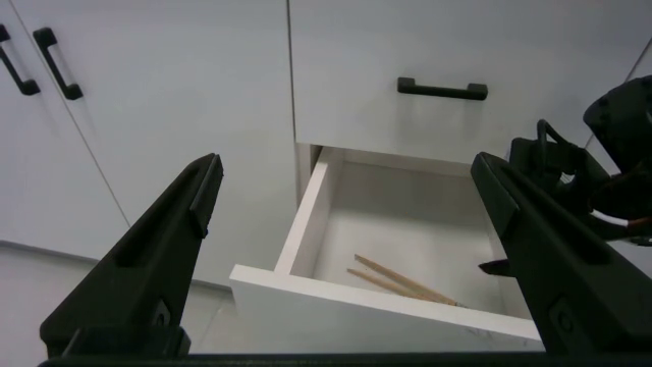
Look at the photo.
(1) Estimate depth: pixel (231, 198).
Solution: Somewhere near 23.1 inches.
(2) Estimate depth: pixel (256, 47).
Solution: Somewhere near 16.4 inches.
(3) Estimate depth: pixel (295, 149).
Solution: Somewhere near 19.7 inches.
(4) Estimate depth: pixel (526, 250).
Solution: Somewhere near 3.9 inches.
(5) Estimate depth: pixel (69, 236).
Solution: Somewhere near 30.5 inches.
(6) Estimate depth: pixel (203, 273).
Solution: Somewhere near 29.6 inches.
